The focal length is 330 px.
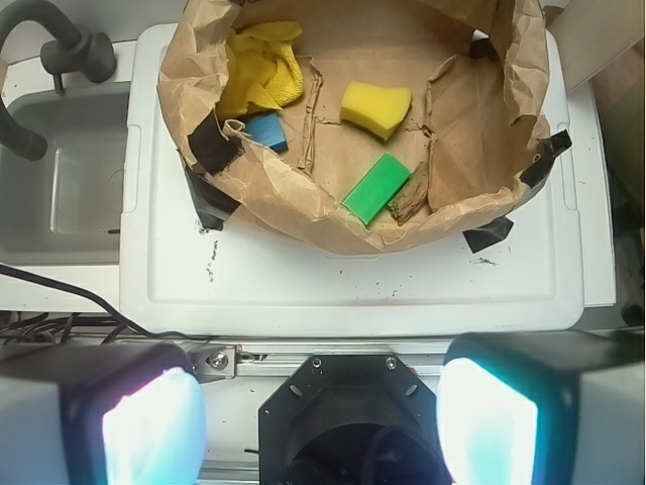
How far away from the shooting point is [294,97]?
29.1 centimetres

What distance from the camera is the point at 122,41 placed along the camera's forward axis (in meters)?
0.328

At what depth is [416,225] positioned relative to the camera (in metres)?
0.158

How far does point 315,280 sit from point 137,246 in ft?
0.527

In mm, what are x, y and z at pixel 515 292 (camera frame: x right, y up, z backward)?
(181, -39, -281)

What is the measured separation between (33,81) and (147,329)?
0.314 metres

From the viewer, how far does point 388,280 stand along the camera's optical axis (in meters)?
0.288

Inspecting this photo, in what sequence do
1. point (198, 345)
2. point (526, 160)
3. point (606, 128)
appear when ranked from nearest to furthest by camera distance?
1. point (526, 160)
2. point (198, 345)
3. point (606, 128)

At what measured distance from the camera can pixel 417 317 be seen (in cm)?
28.1

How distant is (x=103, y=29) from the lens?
31.4 centimetres

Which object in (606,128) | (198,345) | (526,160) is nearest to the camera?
(526,160)

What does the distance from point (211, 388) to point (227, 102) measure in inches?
9.96

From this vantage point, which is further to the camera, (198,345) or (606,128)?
(606,128)

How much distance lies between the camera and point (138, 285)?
290 mm

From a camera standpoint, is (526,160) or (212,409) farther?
(212,409)

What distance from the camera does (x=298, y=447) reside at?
0.664ft

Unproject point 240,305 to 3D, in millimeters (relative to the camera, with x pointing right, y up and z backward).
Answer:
(-57, -51, -288)

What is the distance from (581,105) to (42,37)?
56.8cm

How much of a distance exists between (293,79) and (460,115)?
0.154 metres

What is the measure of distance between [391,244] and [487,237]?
6.80 inches

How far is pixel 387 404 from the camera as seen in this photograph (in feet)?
0.756

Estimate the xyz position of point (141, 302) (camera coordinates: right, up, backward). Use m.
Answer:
(-0.146, -0.049, -0.289)
